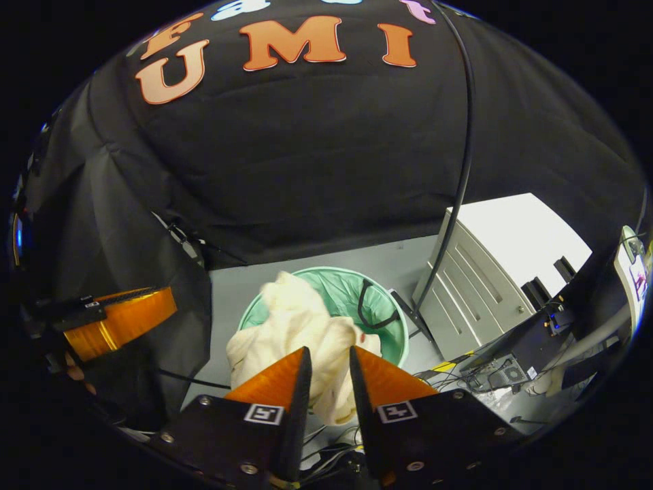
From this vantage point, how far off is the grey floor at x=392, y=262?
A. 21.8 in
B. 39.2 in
B.

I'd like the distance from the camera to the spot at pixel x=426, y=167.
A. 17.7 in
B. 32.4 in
B.

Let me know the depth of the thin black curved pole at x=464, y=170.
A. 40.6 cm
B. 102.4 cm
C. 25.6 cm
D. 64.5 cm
A.

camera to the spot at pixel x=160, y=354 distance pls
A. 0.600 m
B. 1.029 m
A.

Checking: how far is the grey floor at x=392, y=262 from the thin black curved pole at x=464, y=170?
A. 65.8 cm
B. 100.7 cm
A.

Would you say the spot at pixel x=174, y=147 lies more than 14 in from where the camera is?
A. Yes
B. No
A.

